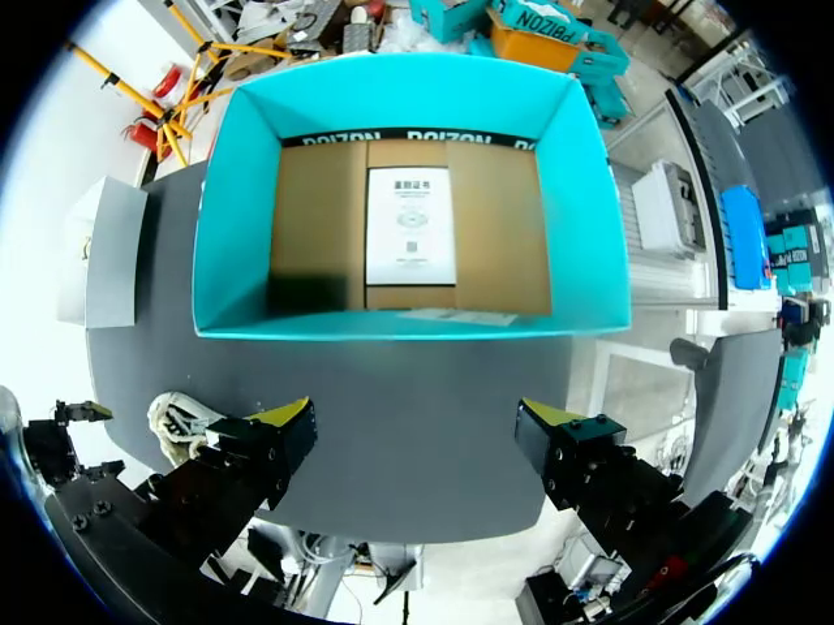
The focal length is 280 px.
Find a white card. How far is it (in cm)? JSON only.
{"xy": [409, 244], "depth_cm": 34.7}
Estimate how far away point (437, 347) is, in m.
0.353
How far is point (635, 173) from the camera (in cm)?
101.5
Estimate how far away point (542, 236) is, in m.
0.346
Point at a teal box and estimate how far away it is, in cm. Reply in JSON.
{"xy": [284, 110], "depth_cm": 25.3}
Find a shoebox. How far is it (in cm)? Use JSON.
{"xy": [435, 211], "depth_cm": 34.7}
